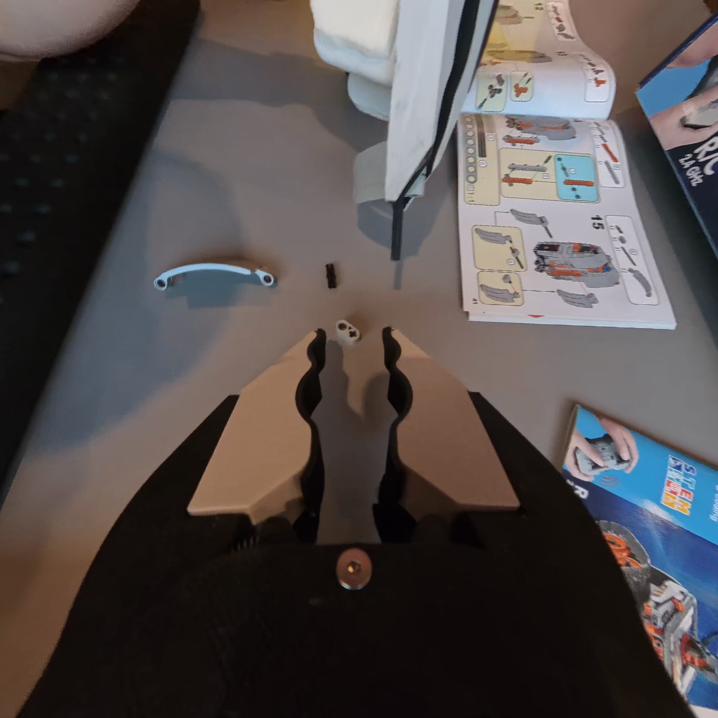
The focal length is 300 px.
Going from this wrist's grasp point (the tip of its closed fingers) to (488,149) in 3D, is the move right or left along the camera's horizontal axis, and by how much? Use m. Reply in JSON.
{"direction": "right", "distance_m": 0.097}

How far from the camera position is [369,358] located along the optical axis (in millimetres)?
175

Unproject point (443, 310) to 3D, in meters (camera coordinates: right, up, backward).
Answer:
(0.052, 0.030, -0.186)

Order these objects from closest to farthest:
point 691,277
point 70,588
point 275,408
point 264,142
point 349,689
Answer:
1. point 349,689
2. point 275,408
3. point 70,588
4. point 691,277
5. point 264,142

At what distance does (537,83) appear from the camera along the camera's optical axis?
23.7 cm

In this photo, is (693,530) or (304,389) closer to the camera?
(304,389)

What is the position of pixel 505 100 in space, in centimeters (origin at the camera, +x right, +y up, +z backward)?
(11.6, 20.5, -24.0)

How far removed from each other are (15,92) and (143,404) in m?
0.45

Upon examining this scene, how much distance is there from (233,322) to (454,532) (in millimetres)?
163

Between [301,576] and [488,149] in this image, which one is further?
[488,149]

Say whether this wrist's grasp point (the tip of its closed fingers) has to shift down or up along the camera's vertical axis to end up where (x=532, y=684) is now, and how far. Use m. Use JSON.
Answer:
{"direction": "down", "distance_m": 0.055}

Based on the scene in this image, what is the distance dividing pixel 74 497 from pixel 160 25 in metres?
0.36

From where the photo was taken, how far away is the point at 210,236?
0.667ft

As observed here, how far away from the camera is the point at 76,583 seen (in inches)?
5.38

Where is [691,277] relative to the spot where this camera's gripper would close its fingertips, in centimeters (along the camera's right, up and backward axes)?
(21.5, 3.9, -4.0)

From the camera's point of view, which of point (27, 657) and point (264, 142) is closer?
point (27, 657)

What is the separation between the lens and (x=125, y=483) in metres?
0.15

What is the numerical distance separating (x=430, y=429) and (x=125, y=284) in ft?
0.69

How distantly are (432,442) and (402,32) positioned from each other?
135mm

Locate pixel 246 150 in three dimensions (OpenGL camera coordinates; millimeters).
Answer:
(-86, 160, -231)

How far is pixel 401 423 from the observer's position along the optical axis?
0.08 meters

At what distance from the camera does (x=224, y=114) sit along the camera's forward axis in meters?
0.24

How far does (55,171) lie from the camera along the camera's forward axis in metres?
0.19

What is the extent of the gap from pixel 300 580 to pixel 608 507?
0.541ft

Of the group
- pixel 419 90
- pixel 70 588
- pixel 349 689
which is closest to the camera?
pixel 349 689

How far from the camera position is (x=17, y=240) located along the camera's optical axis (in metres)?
0.18

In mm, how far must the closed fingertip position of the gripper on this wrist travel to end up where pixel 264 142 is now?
189
